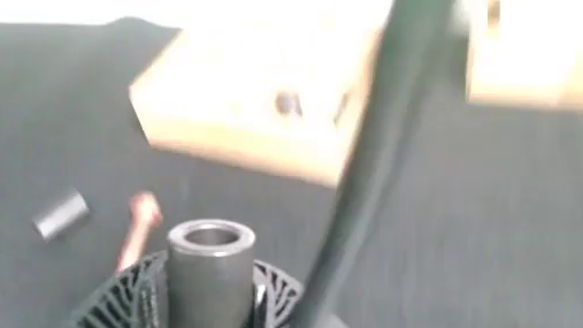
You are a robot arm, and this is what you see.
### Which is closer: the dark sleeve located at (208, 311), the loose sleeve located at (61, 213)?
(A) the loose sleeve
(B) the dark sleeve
B

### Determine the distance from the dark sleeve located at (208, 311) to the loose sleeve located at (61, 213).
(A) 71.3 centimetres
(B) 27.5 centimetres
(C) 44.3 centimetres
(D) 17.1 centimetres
B

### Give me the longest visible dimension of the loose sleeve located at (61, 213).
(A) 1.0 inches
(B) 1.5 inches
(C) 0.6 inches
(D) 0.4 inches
B

